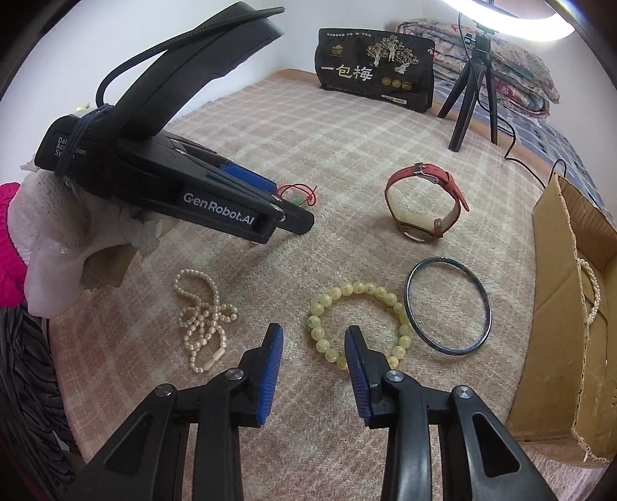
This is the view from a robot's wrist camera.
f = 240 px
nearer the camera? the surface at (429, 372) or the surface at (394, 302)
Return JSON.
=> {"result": "surface at (429, 372)"}
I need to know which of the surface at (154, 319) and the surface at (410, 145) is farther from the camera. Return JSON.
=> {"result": "surface at (410, 145)"}
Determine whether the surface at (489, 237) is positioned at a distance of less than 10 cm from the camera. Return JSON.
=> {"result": false}
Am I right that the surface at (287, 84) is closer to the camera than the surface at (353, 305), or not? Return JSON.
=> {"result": false}
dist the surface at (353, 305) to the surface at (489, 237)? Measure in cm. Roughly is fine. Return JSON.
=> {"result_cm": 14}
